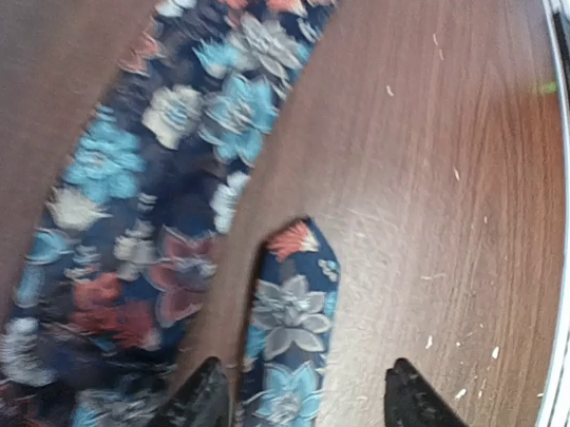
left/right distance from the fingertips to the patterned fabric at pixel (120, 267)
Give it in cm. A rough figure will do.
Left: 7 centimetres
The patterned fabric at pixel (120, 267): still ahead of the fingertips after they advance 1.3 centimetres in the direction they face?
Yes
